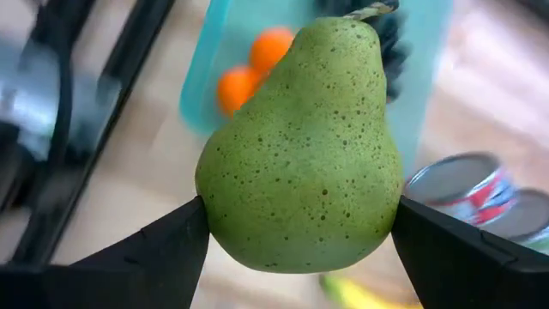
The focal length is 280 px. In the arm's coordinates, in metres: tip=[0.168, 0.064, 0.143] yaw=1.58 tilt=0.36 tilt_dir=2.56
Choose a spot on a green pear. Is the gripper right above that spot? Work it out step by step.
Green pear: at (302, 149)
Where the gripper would land: (302, 205)
Gap right in the picture ≈ -0.007 m
Gap up in the picture ≈ 0.022 m
Picture right, in the arm's axes = (cos(yaw), sin(yaw)) = (cos(1.58), sin(1.58)) = (-0.009, 1.000)
Picture up, in the arm's axes = (-sin(yaw), cos(yaw)) = (-1.000, -0.009)
Move = gap right × picture right + gap up × picture up = -0.007 × (-0.009, 1.000) + 0.022 × (-1.000, -0.009) = (-0.022, -0.007) m
New position = tip + move = (0.168, 0.064) + (-0.022, -0.007) = (0.146, 0.057) m
Distance to move = √((-0.022)² + (-0.007)²) = 0.023 m
Lined up (within 0.02 m)? 0.023 ≥ 0.02, so no
